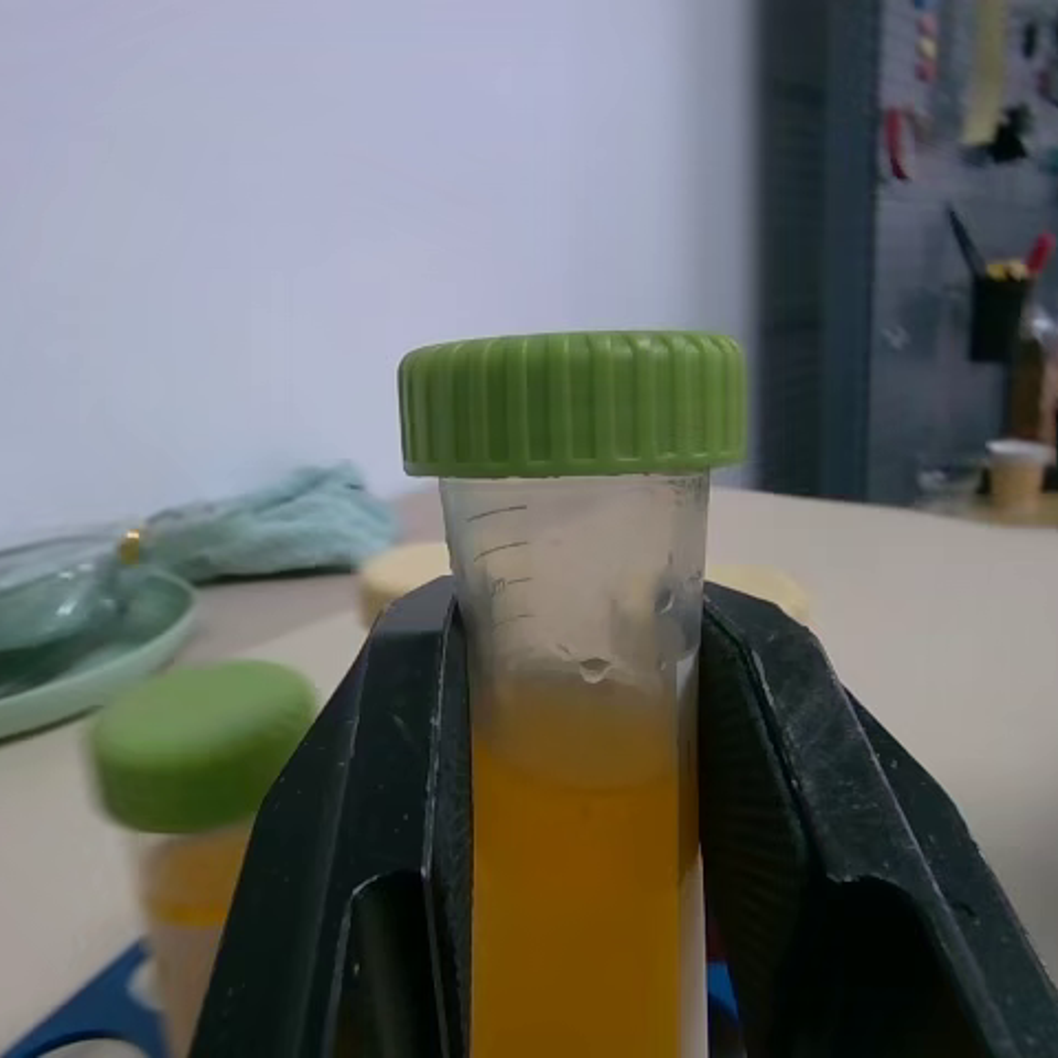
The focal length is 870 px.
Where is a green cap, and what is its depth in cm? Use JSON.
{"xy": [591, 402], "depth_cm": 7.0}
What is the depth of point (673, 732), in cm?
8.1
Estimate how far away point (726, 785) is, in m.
0.07
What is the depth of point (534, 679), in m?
0.08
